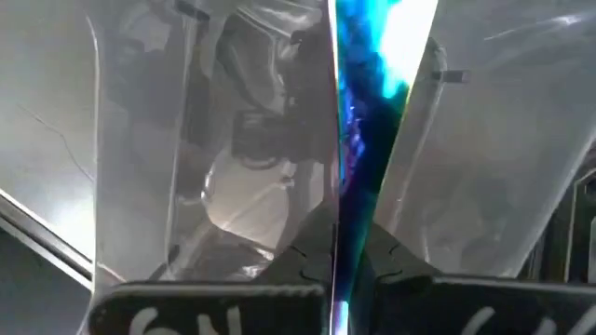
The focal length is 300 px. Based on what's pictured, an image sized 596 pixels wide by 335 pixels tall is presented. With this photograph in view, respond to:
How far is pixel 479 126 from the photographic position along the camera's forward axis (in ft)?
0.512

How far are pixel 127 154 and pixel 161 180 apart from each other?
0.024 meters

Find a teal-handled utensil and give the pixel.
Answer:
[358,140]

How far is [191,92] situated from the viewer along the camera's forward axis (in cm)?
15.9

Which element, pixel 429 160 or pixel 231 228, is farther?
pixel 231 228

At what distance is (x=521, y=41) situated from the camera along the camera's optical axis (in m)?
0.143

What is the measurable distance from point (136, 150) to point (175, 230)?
53 millimetres

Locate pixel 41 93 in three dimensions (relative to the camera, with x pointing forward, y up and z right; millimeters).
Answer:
(163, 42, -142)

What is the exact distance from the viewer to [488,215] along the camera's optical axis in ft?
0.557

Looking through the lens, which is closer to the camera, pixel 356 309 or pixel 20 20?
pixel 356 309

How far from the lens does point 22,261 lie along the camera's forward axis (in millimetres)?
199

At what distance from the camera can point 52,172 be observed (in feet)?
0.584

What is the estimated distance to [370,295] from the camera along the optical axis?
0.227ft

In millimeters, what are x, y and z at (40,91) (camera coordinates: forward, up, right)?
(163, 43, -143)

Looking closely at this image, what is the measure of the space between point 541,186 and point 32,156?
289mm

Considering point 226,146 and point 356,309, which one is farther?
point 226,146

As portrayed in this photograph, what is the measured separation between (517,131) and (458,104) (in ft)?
0.113

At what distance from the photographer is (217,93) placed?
6.22 inches
